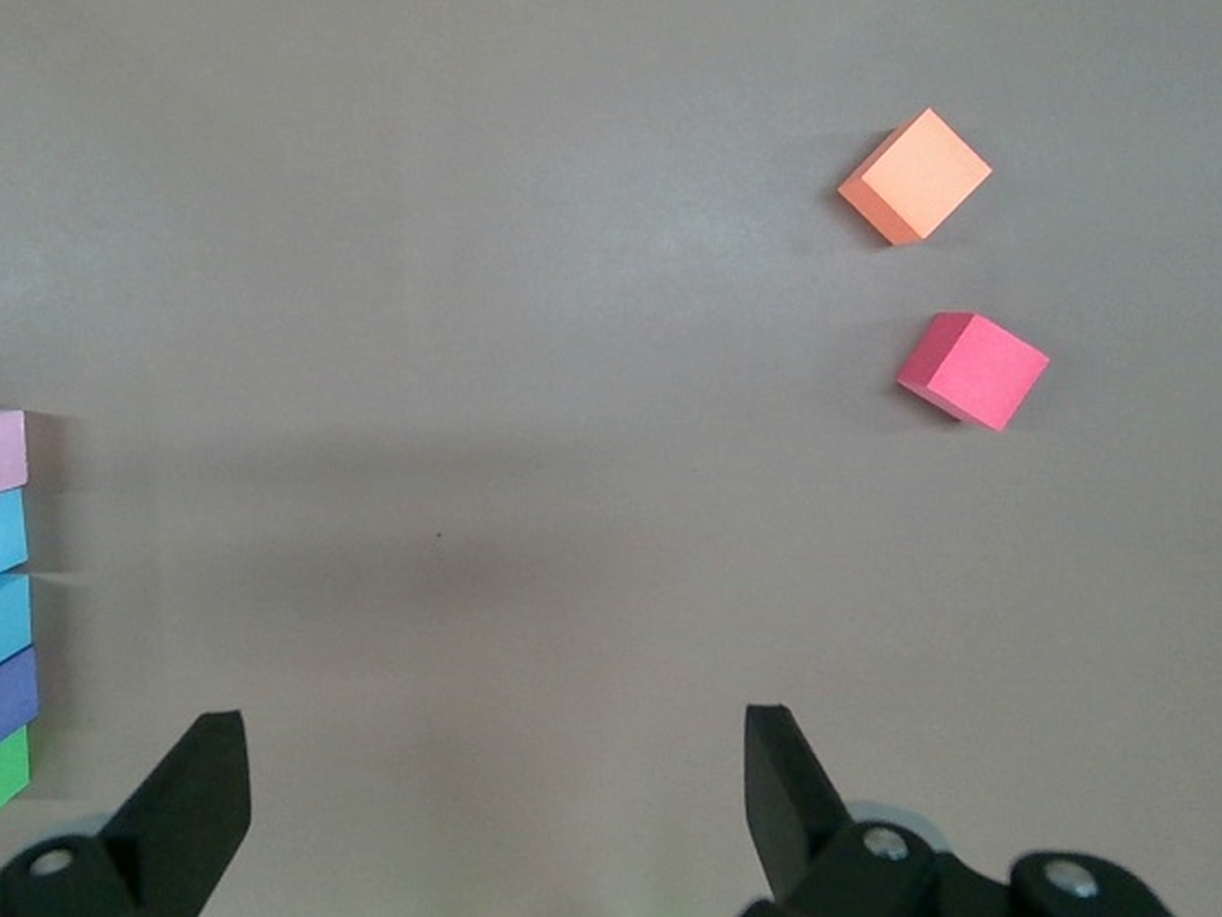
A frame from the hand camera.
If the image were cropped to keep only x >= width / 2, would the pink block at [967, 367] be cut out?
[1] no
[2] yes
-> 1
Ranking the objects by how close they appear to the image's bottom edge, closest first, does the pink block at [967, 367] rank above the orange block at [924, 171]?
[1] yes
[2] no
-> 1
